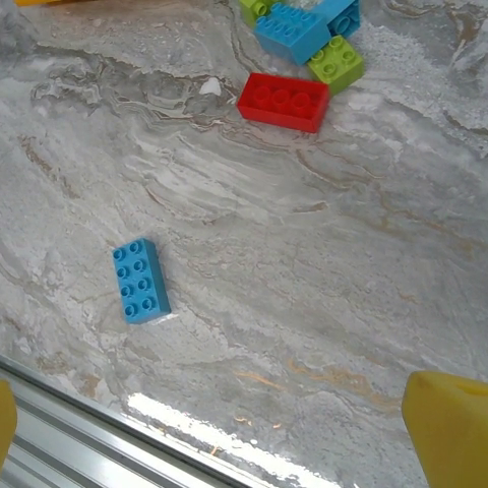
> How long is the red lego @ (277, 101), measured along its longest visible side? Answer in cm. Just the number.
6.6
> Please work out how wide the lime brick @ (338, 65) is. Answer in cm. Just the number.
3.2
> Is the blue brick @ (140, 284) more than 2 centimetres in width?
yes
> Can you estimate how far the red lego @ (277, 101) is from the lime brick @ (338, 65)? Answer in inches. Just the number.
2.0
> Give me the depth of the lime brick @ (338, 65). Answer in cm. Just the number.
29.5
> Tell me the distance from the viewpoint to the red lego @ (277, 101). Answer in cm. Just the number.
30.5
